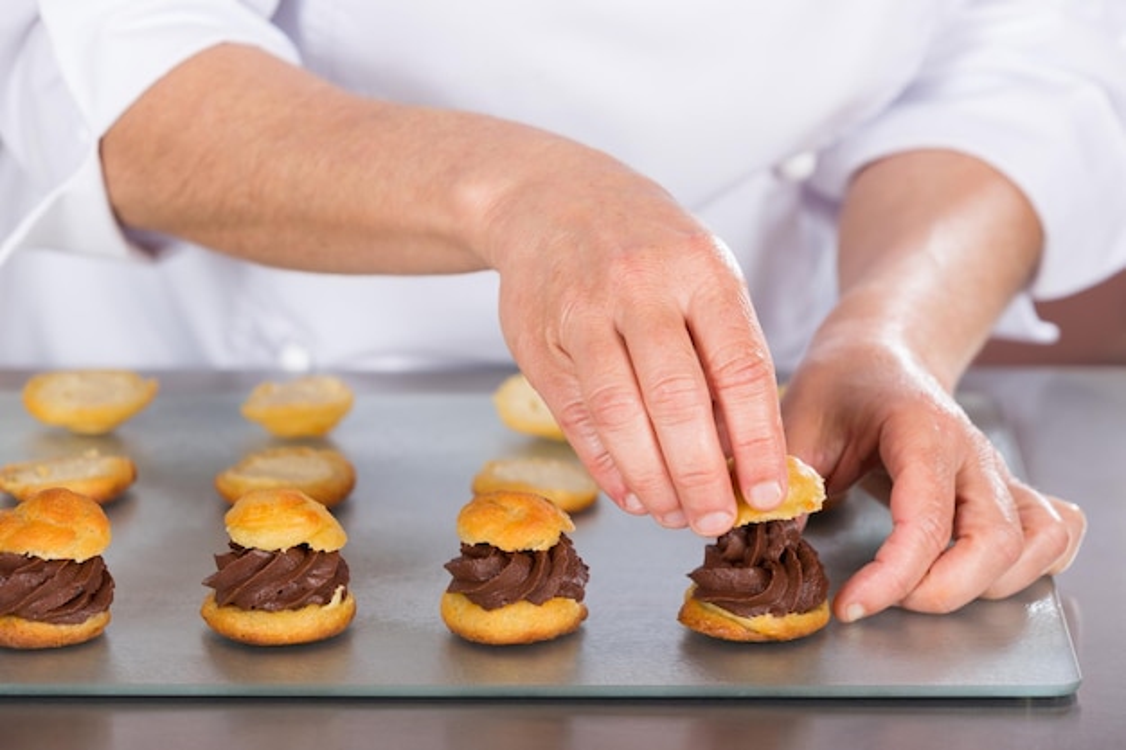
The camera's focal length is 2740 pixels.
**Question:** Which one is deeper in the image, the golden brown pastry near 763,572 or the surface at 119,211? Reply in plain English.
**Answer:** The surface at 119,211 is the farther one.

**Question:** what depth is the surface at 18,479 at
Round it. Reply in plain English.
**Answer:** 41 in or so.

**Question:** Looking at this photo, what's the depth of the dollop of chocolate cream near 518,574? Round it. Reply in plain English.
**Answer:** 36 in, roughly.

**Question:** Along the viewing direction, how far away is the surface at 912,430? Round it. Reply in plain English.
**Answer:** Estimated at 38 in.

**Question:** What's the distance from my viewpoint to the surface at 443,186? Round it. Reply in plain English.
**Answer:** The surface at 443,186 sits about 38 in away.

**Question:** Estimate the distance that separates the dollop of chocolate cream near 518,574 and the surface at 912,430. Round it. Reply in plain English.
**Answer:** About 6 in apart.

